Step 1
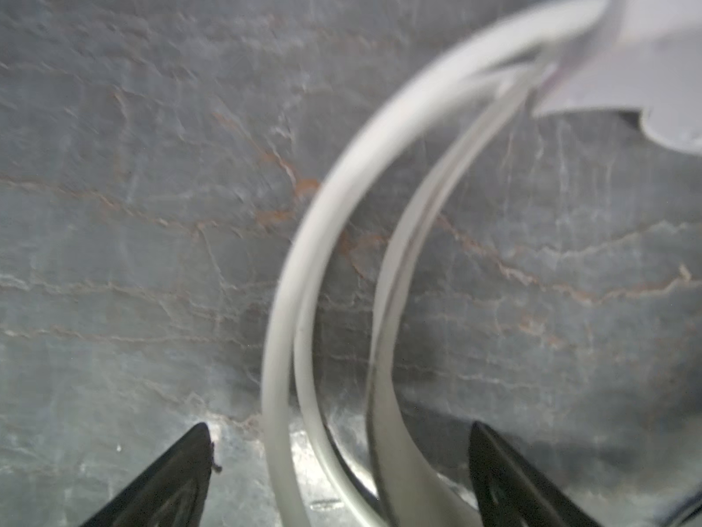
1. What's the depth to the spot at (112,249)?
Around 101mm.
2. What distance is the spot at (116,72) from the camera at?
The spot at (116,72) sits about 98mm away.
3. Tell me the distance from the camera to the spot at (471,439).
It's 81mm away.
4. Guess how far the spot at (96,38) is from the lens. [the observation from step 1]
About 97mm from the camera.
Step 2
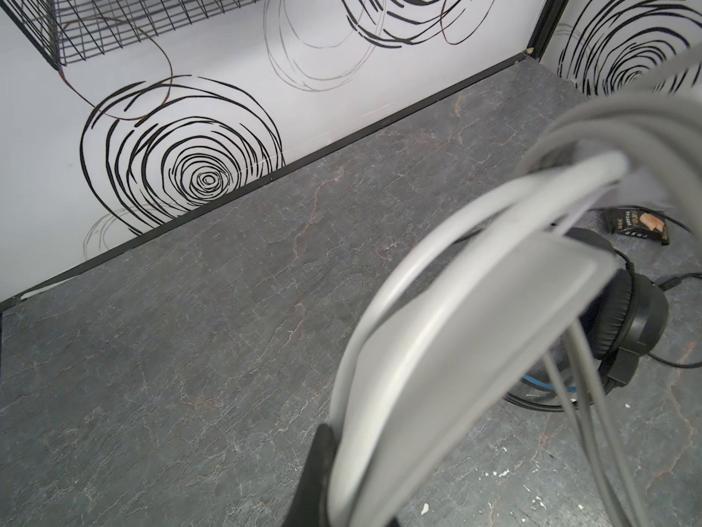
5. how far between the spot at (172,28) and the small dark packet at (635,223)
I get 686mm.
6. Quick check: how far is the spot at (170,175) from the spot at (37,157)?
My estimate is 160mm.
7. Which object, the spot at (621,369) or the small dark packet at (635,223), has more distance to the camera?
The small dark packet at (635,223) is further away.
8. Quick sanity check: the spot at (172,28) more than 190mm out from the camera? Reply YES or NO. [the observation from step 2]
YES
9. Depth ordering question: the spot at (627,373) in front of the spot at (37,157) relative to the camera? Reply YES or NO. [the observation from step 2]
YES
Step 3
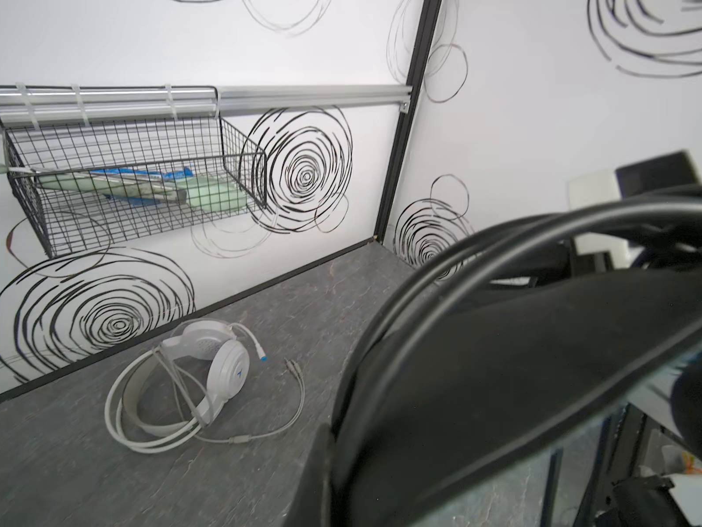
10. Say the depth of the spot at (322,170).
Depth: 752mm.
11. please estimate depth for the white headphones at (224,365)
Approximately 479mm.
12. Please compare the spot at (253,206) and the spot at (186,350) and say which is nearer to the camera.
Going with the spot at (186,350).
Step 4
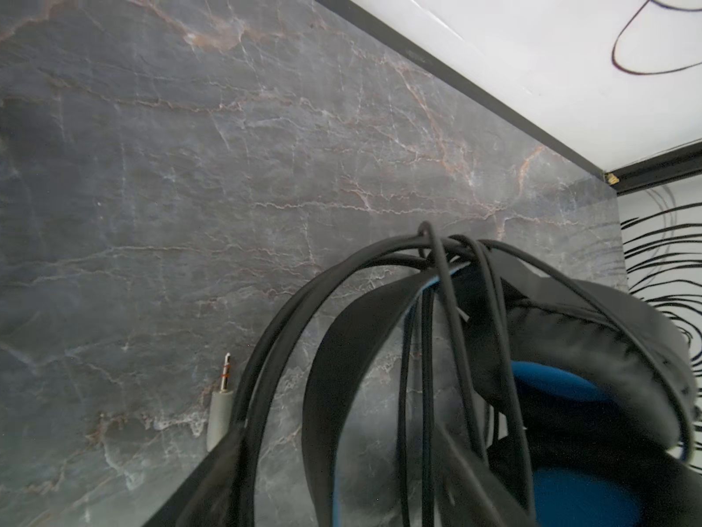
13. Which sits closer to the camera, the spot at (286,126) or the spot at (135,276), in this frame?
It looks like the spot at (135,276) is nearer.
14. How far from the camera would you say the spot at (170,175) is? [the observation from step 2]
That's 499mm.
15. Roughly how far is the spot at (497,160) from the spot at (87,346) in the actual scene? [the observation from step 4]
Estimated: 302mm.
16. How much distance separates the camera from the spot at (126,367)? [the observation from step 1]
Roughly 103mm from the viewpoint.
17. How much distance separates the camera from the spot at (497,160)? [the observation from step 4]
Around 267mm.
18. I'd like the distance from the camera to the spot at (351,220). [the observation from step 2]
500mm.
